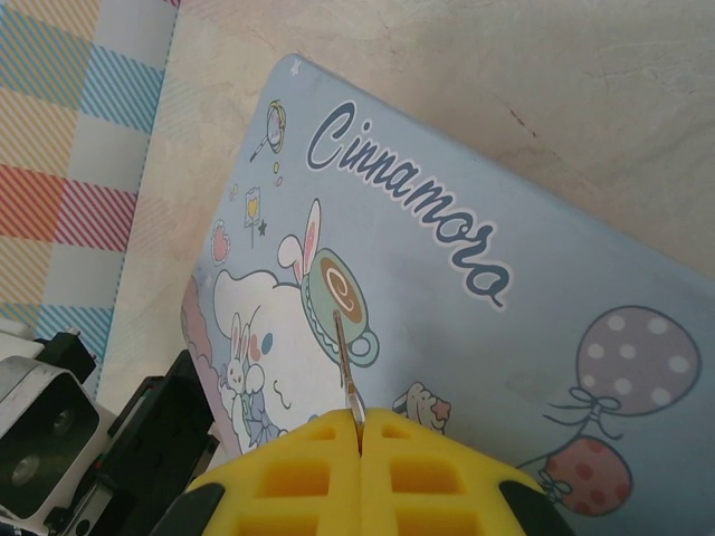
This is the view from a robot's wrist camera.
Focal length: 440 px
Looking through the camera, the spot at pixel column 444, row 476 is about 2.8 in away.
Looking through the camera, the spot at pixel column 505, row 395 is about 3.2 in away.
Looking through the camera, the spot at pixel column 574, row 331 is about 2.8 in away.
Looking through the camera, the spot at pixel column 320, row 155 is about 5.3 in away.
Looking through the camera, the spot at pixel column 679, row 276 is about 2.5 in away.
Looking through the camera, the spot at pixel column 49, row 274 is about 23.3 in away.
